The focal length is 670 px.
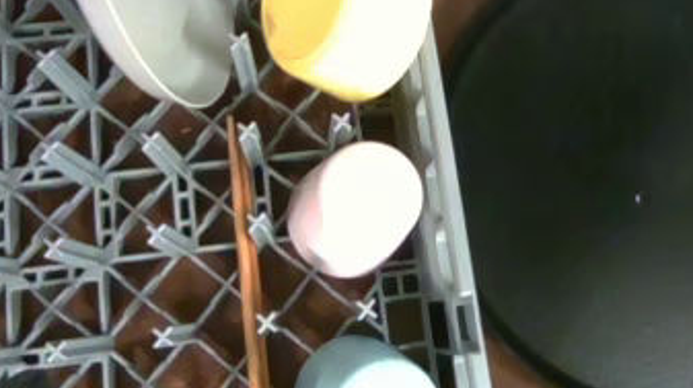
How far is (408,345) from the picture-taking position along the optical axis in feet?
1.418

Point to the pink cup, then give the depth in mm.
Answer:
(356,208), 356 mm

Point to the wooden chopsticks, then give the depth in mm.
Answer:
(251, 308), 417 mm

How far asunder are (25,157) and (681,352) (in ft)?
1.512

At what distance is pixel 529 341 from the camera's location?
44.8 centimetres

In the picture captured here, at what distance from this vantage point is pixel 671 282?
45.9 cm

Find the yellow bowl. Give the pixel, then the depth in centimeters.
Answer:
(346, 3), 35.9 centimeters

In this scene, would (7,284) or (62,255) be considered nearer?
(62,255)

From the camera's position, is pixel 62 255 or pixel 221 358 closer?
pixel 62 255

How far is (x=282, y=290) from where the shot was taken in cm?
44.5

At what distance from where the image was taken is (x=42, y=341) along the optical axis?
426 mm

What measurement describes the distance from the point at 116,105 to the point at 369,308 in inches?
8.57

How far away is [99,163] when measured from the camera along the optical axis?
1.459ft

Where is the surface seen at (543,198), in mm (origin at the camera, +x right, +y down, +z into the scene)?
(140, 3, 467)

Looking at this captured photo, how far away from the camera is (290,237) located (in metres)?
0.421

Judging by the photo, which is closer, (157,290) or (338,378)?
(338,378)

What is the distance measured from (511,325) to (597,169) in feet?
0.426

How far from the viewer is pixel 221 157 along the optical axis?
0.453 m

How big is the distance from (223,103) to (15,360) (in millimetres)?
203

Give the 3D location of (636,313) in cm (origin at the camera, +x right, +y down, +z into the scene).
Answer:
(20.2, 8.3, 45.5)
